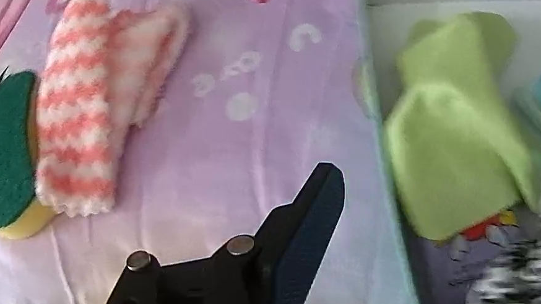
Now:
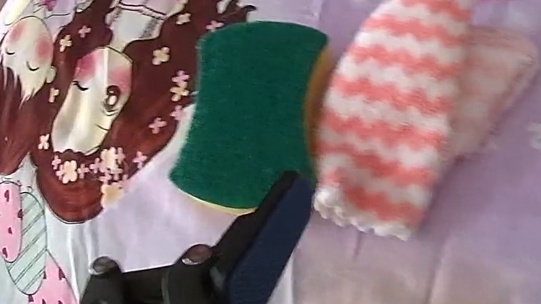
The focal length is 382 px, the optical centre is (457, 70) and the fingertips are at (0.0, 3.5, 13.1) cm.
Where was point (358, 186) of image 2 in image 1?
[65, 176]
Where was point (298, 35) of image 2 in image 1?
[20, 79]
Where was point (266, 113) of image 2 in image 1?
[9, 145]
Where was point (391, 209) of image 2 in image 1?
[88, 187]
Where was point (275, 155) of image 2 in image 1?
[16, 173]
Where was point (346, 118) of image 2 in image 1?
[49, 127]
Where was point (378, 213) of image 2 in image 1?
[82, 194]
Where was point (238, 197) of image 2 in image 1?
[6, 214]
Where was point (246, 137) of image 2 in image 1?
[3, 168]
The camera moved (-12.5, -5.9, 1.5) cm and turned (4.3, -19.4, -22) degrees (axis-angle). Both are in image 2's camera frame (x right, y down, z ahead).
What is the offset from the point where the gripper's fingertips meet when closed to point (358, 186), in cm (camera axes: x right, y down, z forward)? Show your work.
In image 1: (65, 176)
Lens distortion: too large to triangulate
Depth ≈ 16.2 cm
Right of the camera ≈ -4.5 cm
Down from the camera ≈ 5.2 cm
Offset = (right, down, depth) − fingertips = (-4.5, 5.2, 16.2) − (0.0, 3.5, 13.1) = (-4.5, 1.7, 3.1) cm
Between the fingers? no
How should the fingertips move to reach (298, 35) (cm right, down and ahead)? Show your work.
In image 1: (20, 79)
Lens distortion: too large to triangulate
Depth ≈ 18.5 cm
Right of the camera ≈ -8.2 cm
Down from the camera ≈ -1.8 cm
Offset = (right, down, depth) − fingertips = (-8.2, -1.8, 18.5) − (0.0, 3.5, 13.1) = (-8.2, -5.3, 5.4) cm
Between the fingers? no
